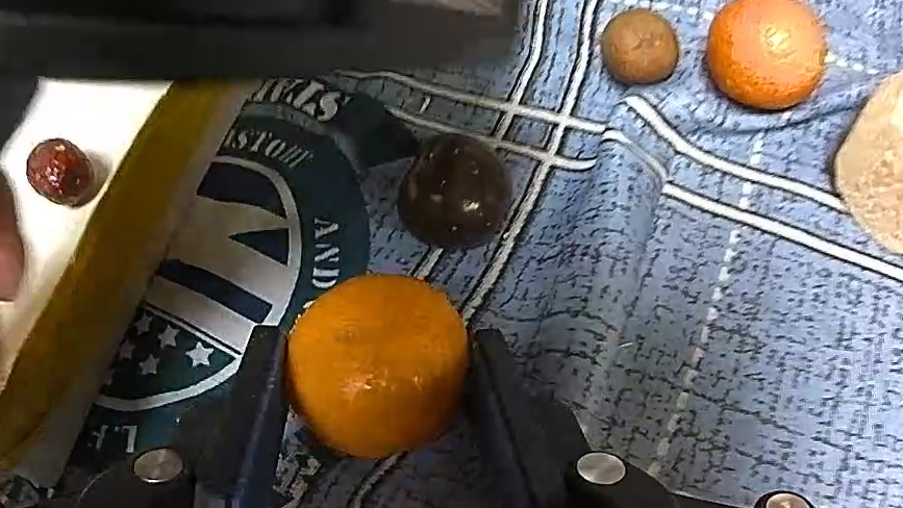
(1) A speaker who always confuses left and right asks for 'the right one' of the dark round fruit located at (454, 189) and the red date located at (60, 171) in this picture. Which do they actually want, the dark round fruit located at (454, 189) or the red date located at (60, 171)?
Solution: the red date
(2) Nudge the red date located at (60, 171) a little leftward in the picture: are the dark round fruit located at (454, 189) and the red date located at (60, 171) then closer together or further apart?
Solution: further apart
